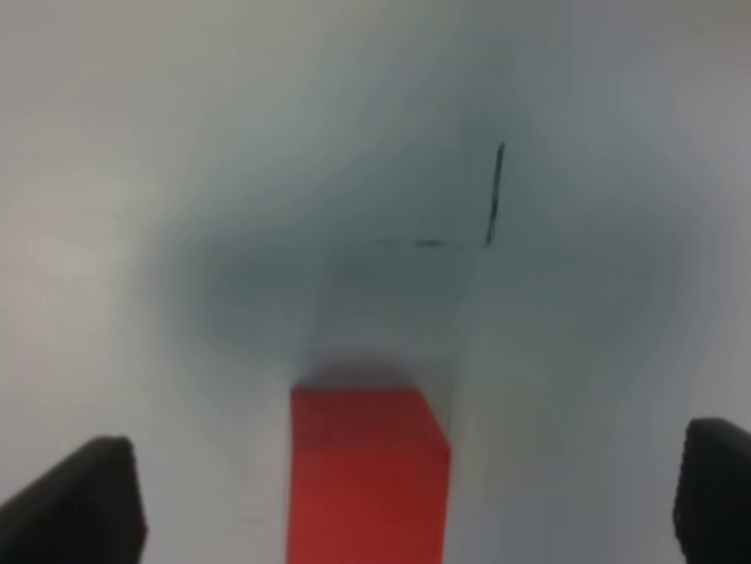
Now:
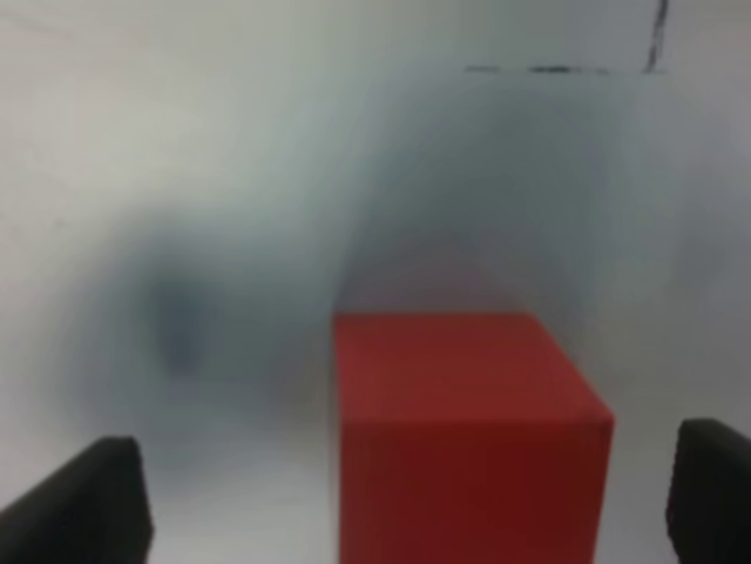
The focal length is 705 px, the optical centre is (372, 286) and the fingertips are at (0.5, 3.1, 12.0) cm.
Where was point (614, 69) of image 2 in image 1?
[466, 243]
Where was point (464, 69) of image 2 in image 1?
[375, 243]
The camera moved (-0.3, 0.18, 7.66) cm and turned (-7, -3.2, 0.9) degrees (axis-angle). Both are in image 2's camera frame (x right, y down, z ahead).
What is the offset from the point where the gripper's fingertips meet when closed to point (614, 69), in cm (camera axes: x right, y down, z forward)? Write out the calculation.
In image 1: (466, 243)
Lens distortion: small
Without the rotation = (466, 243) rotated by (7, 3.2, -0.9) degrees = (507, 153)
Disparity in x = 507 - 614 = -107 px
Pixels from centre = 507 - 372 = 135 px
Depth = (focal length * move right - pixels from centre * move ahead) / disparity = (705 * (-0.3) - 135 * 7.66) / (-107) = (-211.5 - 1034.1) / (-107) = -1245.6 / (-107) = 11.6 cm
Right of the camera = (x - centre x) * depth / focal length = (614 - 372) * 11.6 / 705 = 4.0 cm
Down from the camera = (y - centre y) * depth / focal length = (69 - 286) * 11.6 / 705 = -3.6 cm
Offset = (right, down, depth) - fingertips = (4.0, -3.6, 11.6) - (0.5, 3.1, 12.0) = (3.5, -6.7, -0.4) cm
Between the fingers? no
